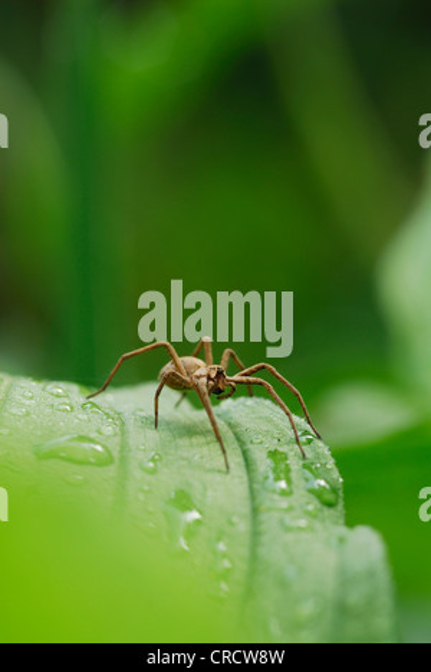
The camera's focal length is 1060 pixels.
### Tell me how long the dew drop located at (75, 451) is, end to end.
1.2 cm

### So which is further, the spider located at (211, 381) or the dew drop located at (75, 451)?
the spider

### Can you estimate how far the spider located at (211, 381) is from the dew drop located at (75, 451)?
5.1 cm

